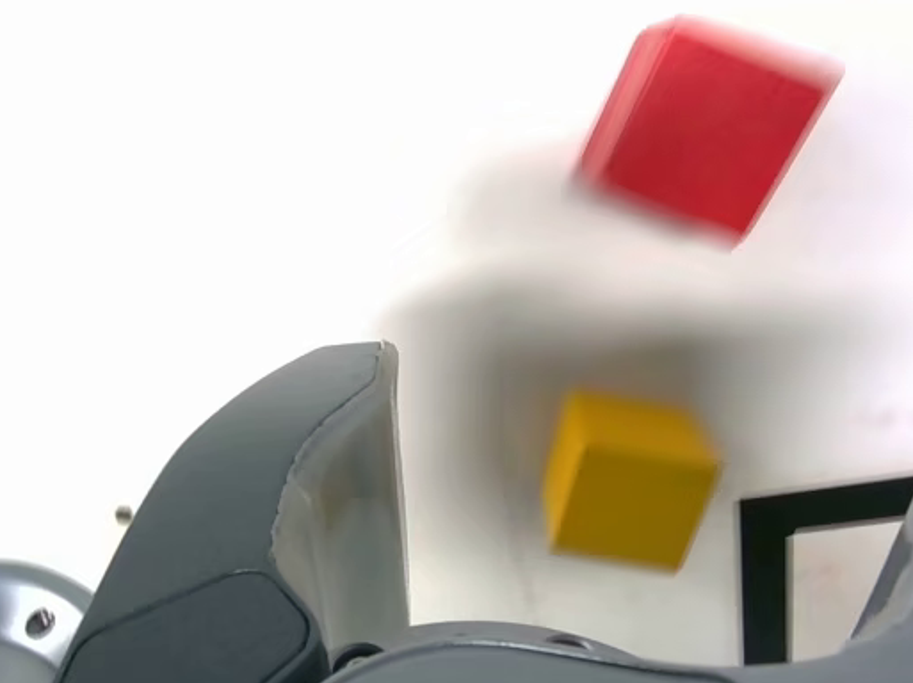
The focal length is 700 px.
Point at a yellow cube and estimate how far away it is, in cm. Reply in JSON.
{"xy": [630, 479], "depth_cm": 20.1}
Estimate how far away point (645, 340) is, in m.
0.225
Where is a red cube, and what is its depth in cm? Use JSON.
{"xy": [705, 127], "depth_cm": 15.9}
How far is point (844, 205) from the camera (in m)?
0.200
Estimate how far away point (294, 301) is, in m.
0.233
